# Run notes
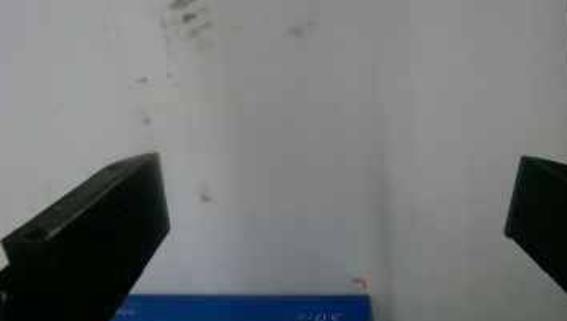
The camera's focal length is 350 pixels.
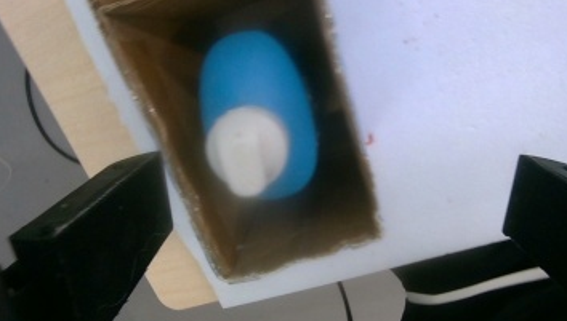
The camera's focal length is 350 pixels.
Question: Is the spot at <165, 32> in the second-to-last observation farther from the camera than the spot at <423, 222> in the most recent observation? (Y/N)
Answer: N

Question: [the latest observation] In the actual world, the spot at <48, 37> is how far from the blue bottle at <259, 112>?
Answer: Roughly 331 mm

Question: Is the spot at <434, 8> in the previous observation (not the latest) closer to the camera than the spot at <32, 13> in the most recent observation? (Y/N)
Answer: Y

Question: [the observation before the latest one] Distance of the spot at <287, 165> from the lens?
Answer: Roughly 257 mm

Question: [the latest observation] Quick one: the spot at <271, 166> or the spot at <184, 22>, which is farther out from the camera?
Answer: The spot at <184, 22>

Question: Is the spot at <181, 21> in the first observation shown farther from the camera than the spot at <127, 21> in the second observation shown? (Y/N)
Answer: Y

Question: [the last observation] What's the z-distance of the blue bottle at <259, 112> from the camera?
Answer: Roughly 139 mm

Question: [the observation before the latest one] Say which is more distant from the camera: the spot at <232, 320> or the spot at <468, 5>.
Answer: The spot at <232, 320>

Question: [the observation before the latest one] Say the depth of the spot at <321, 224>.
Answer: Roughly 260 mm

